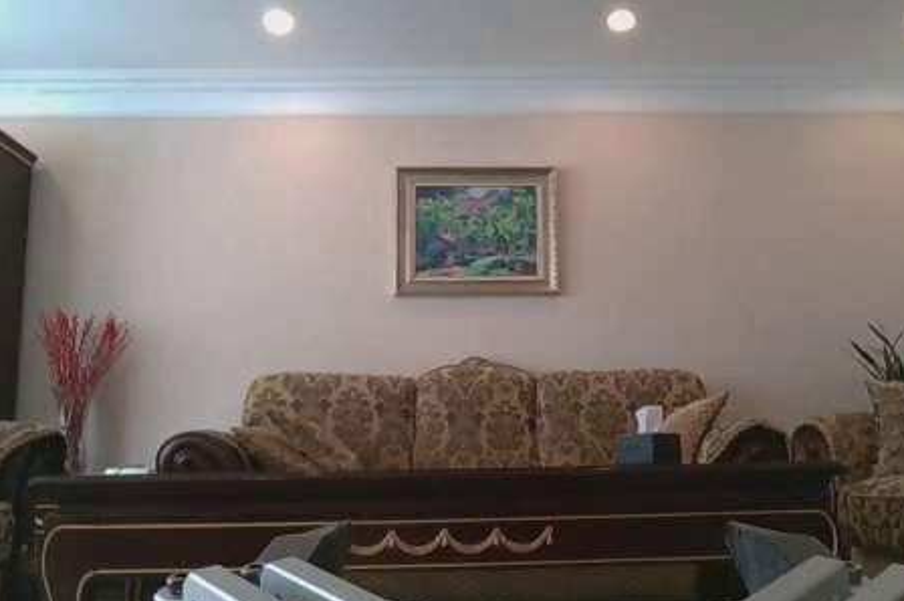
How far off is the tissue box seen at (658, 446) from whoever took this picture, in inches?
Around 78.8 inches.
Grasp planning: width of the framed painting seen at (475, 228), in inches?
My estimate is 30.4 inches.
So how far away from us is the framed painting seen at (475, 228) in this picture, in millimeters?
It's roughly 3891 millimeters from the lens.
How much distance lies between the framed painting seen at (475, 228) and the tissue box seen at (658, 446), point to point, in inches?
84.3 inches or so.
